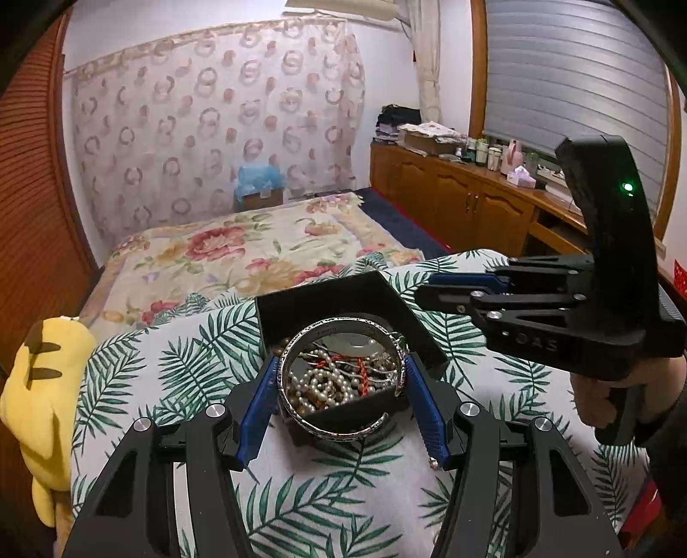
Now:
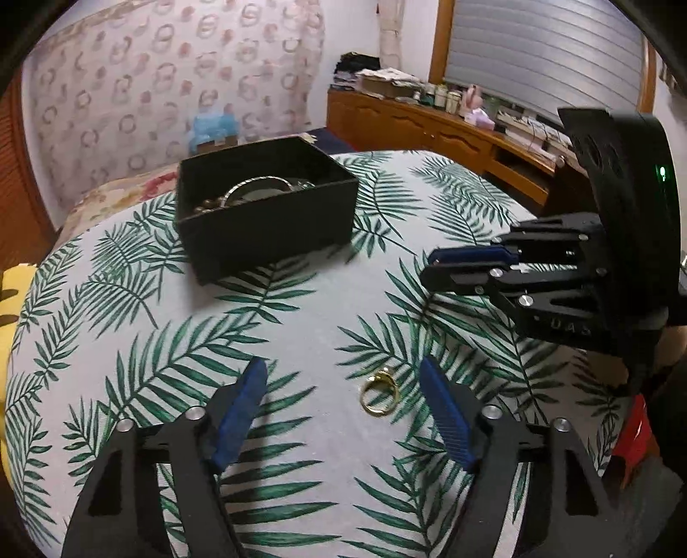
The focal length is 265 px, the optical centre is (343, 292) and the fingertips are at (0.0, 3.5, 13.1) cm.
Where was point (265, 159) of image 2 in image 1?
[338, 292]
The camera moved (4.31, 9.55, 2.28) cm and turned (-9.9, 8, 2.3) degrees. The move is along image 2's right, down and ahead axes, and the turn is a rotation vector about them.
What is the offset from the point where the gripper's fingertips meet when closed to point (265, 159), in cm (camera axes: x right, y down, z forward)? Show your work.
In image 1: (338, 292)
Lens distortion: too large to triangulate
Estimated depth: about 23.9 cm
Right of the camera: about -8.0 cm
Down from the camera: about -13.6 cm
From the fingertips = (right, down, depth) - fingertips = (-8.0, -13.6, 23.9) - (0.0, 3.5, 13.1) = (-8.0, -17.1, 10.8) cm
Would closing now pinch that exact spot? no
